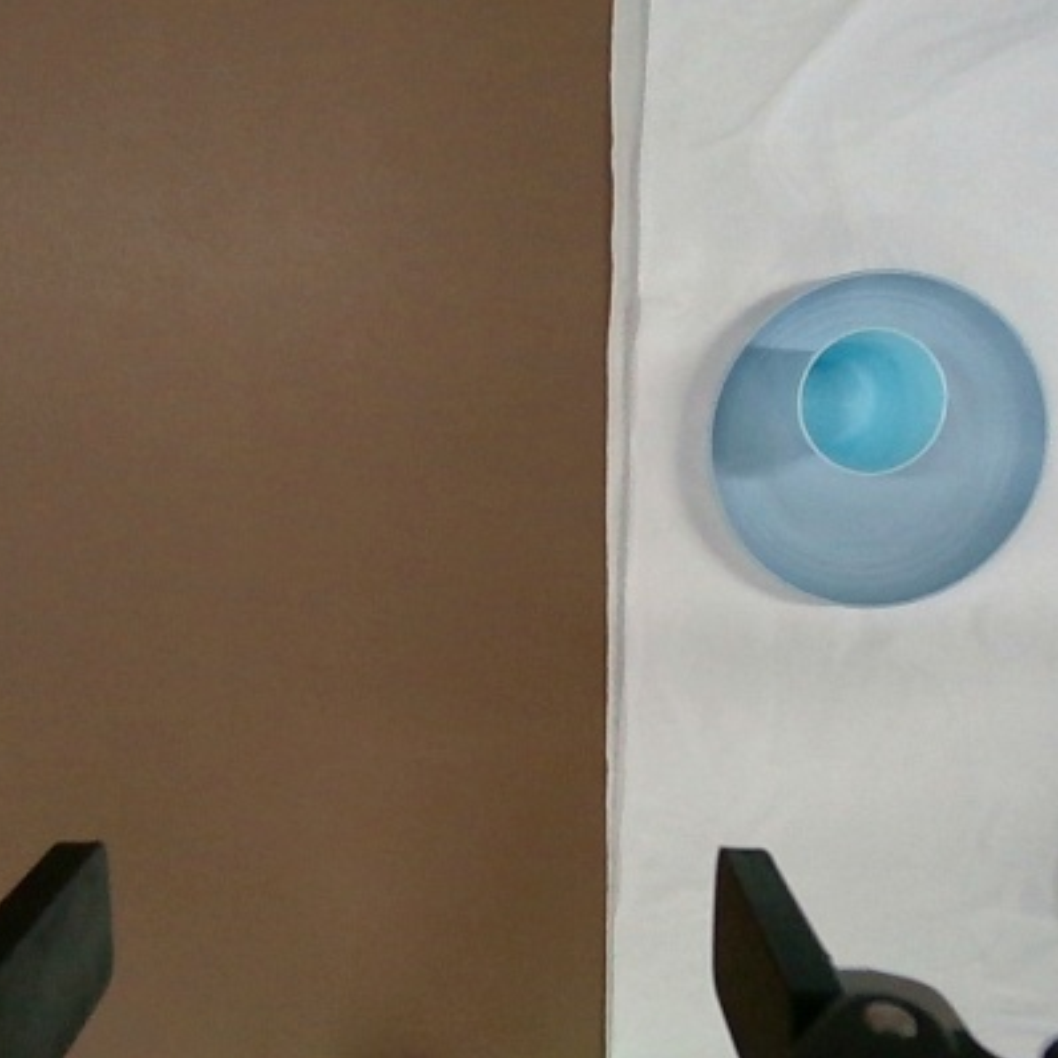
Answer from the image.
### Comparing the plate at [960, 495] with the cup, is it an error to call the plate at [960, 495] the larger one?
No

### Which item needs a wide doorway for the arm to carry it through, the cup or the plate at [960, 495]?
The plate

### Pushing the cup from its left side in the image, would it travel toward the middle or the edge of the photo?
The edge

